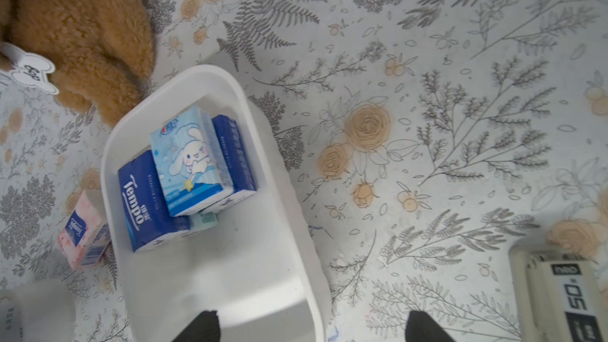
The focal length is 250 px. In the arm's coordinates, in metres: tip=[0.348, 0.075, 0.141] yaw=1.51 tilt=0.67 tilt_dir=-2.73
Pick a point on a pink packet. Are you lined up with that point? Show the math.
Pink packet: at (83, 229)
Where the gripper would land, going straight down: (364, 264)
Error right in the image ≈ -0.314 m
Error up in the image ≈ 0.021 m
Image right, in the arm's axes = (cos(yaw), sin(yaw)) = (cos(1.51), sin(1.51)) = (0.061, 0.998)
Image up, in the arm's axes = (-sin(yaw), cos(yaw)) = (-0.998, 0.061)
Move = error right · image right + error up · image up = -0.314 · (0.061, 0.998) + 0.021 · (-0.998, 0.061) = (-0.040, -0.312) m
Goal = tip + move = (0.348, 0.075) + (-0.040, -0.312) = (0.308, -0.237) m
Length of the move = √((-0.040)² + (-0.312)²) = 0.315 m
Lined up (within 0.02 m)? 0.315 ≥ 0.02, so no
